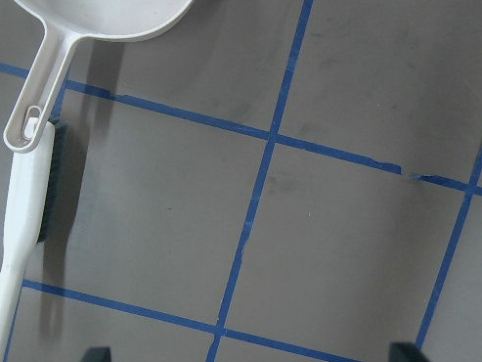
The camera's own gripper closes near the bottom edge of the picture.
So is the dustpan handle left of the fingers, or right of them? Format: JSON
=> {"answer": "left"}
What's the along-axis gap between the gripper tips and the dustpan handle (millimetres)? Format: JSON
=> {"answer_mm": 296}
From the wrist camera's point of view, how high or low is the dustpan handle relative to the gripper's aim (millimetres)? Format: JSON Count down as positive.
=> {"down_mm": -142}
